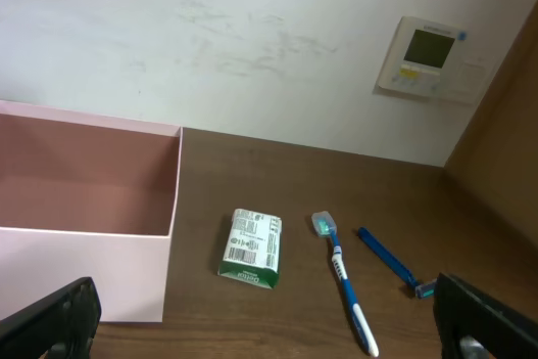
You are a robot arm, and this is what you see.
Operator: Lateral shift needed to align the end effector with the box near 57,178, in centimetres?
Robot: 24.1 left
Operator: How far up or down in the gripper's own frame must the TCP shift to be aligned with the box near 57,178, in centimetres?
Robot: 9.7 down
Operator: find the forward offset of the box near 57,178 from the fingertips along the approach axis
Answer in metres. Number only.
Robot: 0.282
